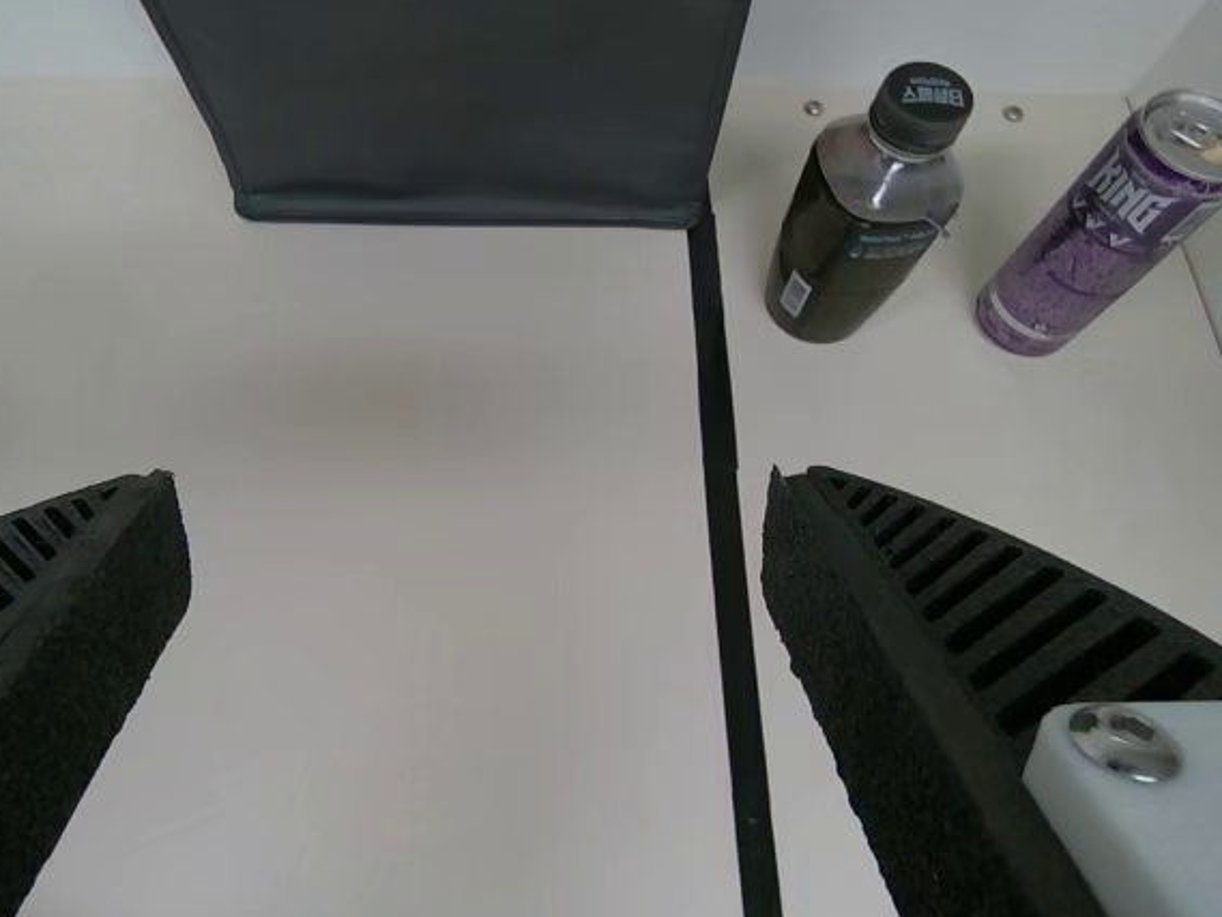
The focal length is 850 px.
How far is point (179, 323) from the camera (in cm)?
51.3
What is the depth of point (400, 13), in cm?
41.2
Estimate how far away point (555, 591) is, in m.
0.444
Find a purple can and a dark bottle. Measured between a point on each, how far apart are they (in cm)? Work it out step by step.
Purple can: at (1115, 226), depth: about 40.2 cm
Dark bottle: at (868, 215), depth: about 39.7 cm
Offset in the image plane: about 12.2 cm
Depth offset = 40.2 - 39.7 = 0.5 cm
Straight-line distance = sqrt(offset in the image plane^2 + depth offset^2) = sqrt(12.2^2 + 0.5^2) = 12.2 cm
